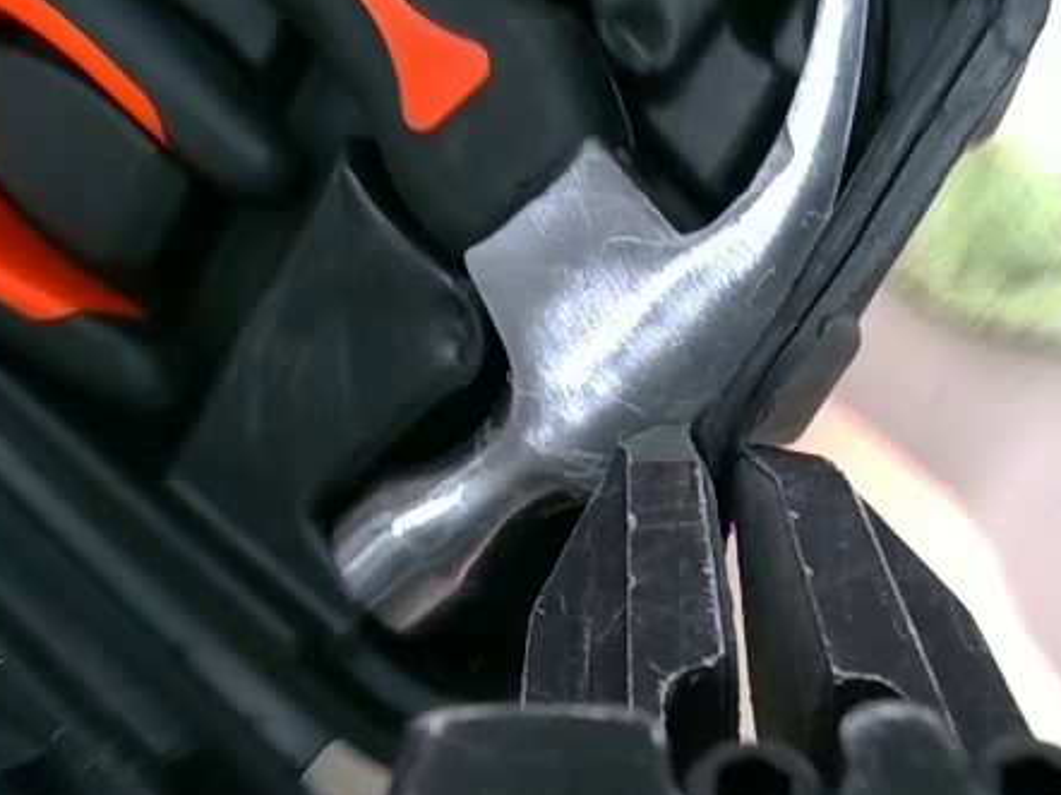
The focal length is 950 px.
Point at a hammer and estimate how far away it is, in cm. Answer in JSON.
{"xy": [613, 320], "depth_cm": 12.8}
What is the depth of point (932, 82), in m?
0.108
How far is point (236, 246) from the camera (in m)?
0.160
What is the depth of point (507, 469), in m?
0.137
